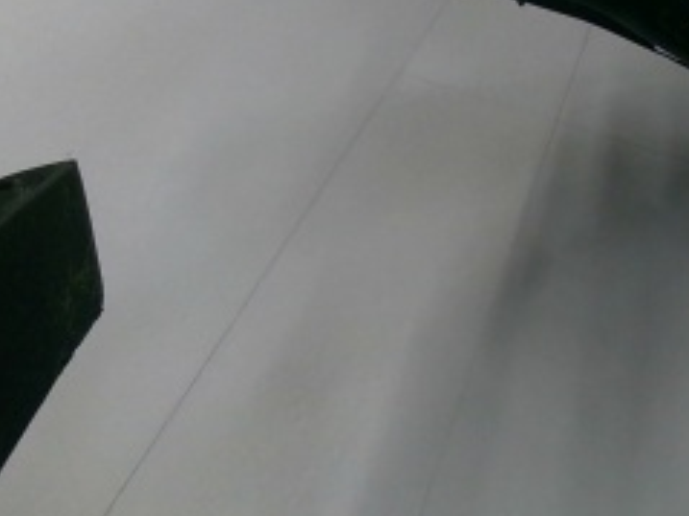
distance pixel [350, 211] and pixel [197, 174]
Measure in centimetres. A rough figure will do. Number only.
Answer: 8
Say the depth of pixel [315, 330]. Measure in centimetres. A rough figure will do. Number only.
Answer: 25
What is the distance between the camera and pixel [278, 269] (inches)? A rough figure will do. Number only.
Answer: 10
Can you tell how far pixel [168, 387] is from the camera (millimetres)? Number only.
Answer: 230
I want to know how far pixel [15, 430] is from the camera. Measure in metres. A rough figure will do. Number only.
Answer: 0.07
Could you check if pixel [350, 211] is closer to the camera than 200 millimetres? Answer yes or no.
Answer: No.
